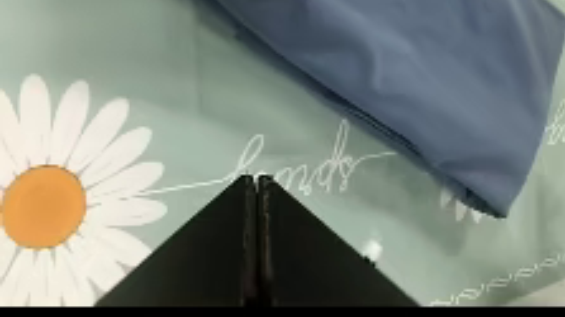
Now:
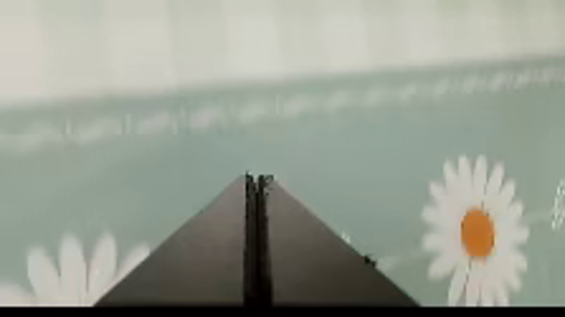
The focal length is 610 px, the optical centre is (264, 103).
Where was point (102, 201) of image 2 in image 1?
[76, 53]
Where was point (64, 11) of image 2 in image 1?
out of view
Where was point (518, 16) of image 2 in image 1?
out of view
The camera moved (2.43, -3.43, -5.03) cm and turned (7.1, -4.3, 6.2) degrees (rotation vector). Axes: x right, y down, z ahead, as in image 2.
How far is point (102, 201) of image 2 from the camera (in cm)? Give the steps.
Same point in image 1: (76, 53)
Lens distortion: small
Without the rotation = (76, 53) rotated by (-7.1, 4.3, -6.2) degrees = (125, 147)
Parallax in y = 147 − 201 = -54 px
Pixels from centre = 147 − 103 = 44 px
Depth = (focal length × move down − pixels from centre × move ahead) / parallax = (610 × (-3.43) − 44 × (-5.03)) / (-54) = (-2092.3 − (-221.32)) / (-54) = -1870.98 / (-54) = 34.6 cm
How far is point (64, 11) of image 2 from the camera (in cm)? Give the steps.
Same point in image 1: out of view, so can't triangulate
Estimated depth ≈ 34.5 cm
